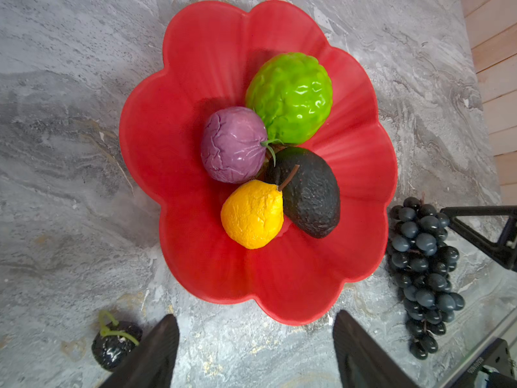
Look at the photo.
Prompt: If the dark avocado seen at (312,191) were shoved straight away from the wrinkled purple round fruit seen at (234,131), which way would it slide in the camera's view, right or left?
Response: Right.

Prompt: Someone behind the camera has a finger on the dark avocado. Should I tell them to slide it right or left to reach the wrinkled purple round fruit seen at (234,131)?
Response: Left.

